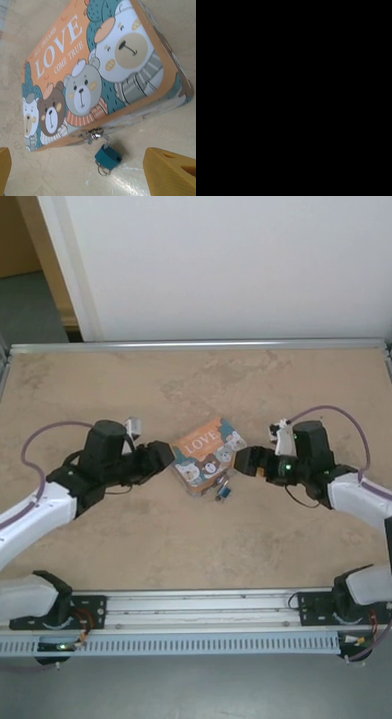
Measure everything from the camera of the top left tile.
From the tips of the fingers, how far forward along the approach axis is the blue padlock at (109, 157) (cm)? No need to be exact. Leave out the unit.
5
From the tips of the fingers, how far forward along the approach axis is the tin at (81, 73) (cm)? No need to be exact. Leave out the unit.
6
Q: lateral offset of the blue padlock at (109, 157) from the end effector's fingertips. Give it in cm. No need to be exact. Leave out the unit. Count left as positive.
-3
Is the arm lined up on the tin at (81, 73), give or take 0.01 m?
no
